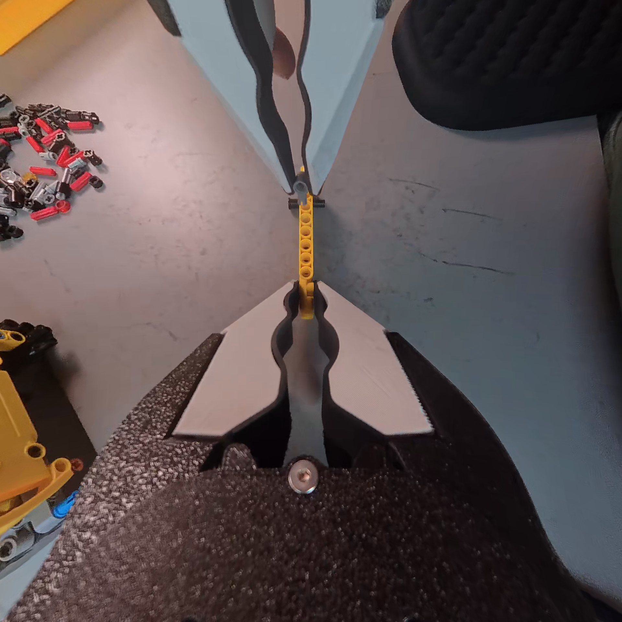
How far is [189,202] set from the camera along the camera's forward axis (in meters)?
0.178

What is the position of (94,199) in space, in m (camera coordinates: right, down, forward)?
(-0.149, -0.077, 0.180)

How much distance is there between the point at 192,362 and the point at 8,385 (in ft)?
0.342

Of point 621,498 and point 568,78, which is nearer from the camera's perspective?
point 621,498

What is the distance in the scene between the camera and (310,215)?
0.485ft

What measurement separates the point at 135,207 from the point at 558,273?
0.275m

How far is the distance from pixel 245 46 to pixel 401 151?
0.135m

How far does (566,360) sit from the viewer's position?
5.77 inches

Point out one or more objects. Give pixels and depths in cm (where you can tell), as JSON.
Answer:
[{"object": "black cross pin", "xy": [317, 203]}, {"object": "yellow-and-black brick model", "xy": [20, 454], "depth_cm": 10.3}, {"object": "grey table", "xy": [168, 269], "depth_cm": 16.7}, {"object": "black padded seat", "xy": [504, 57], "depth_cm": 17.4}]

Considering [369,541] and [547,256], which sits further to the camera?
[547,256]

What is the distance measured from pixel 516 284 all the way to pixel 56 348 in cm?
27.9

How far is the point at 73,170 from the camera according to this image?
18.0 cm

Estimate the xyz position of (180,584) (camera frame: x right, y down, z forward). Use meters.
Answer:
(-0.020, 0.041, 0.039)

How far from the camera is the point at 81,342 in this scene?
0.156 metres

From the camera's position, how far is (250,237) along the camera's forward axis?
171 mm

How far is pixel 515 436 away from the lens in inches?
5.44

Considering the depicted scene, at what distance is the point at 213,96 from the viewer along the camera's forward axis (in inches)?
7.84
